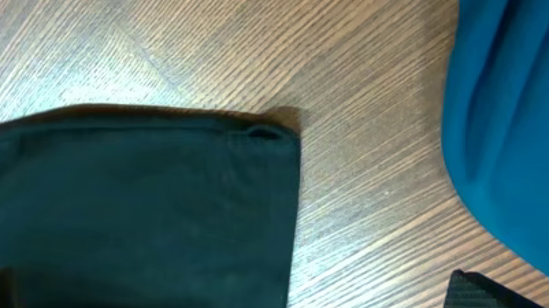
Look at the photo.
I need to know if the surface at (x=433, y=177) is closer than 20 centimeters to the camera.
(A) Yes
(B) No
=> B
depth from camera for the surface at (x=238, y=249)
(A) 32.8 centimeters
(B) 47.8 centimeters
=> A
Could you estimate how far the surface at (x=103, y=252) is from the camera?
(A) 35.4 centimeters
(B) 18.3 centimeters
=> A
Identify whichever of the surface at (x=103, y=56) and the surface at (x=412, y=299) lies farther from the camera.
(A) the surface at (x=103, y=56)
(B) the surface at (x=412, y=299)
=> B
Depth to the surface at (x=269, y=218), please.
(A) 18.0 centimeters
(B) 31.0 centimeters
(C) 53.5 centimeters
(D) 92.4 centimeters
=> B
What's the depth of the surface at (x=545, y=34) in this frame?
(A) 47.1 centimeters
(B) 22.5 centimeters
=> B
